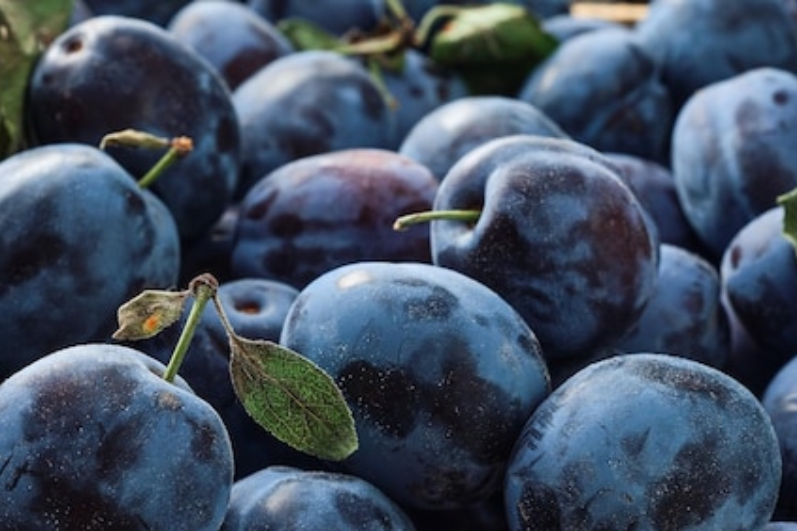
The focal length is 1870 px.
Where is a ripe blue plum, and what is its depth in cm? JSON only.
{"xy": [85, 481], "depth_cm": 26.4}
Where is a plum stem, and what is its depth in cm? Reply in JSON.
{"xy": [191, 321], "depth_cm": 27.7}
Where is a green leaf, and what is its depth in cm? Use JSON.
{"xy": [292, 398], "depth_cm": 28.6}
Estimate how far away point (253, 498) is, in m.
0.289
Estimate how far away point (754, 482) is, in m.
0.285
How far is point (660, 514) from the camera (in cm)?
27.9
